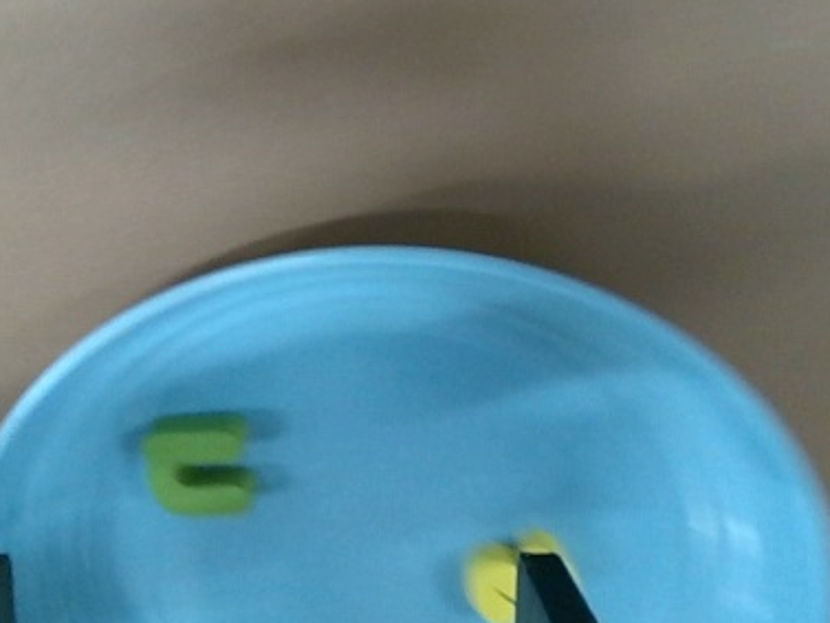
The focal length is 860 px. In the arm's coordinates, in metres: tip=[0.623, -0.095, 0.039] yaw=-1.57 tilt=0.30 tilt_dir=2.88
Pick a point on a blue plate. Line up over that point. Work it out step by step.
Blue plate: at (443, 403)
Going straight down, the gripper lands at: (289, 456)
Gap right in the image: about 0.035 m
Gap up in the image: about 0.015 m
Image right, in the arm's axes = (cos(yaw), sin(yaw)) = (cos(-1.57), sin(-1.57)) = (0.001, -1.000)
Image up, in the arm's axes = (-sin(yaw), cos(yaw)) = (1.000, 0.001)
Move = gap right * image right + gap up * image up = 0.035 * (0.001, -1.000) + 0.015 * (1.000, 0.001) = (0.015, -0.035) m
Goal = tip + move = (0.623, -0.095) + (0.015, -0.035) = (0.638, -0.130) m
Distance to move = sqrt(0.015^2 + (-0.035)^2) = 0.038 m
Already lined up (within 0.02 m)? 0.038 >= 0.02, so no
